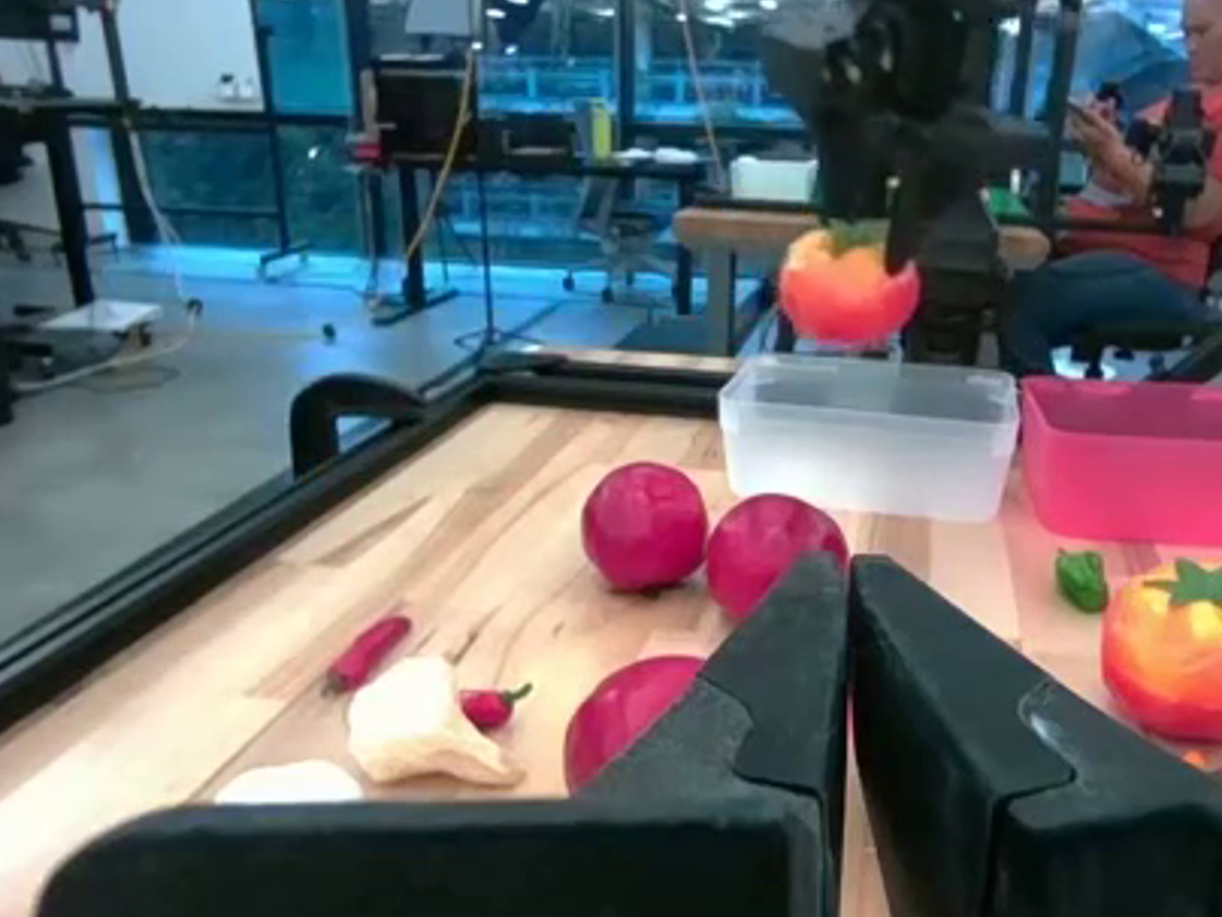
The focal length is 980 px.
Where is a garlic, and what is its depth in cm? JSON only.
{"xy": [412, 730], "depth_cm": 35.2}
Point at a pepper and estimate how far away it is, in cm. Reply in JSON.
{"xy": [485, 700], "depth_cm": 39.4}
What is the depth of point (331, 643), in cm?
45.0
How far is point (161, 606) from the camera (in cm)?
46.4
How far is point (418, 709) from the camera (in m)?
0.357
